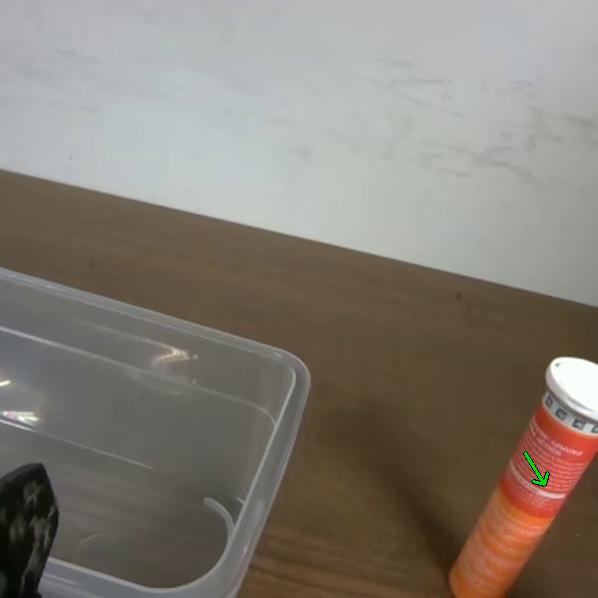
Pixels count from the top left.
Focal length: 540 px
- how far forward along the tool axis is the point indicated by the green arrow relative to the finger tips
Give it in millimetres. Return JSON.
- {"estimate_mm": 100}
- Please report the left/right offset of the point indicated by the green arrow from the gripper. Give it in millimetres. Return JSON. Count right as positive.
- {"right_mm": 95}
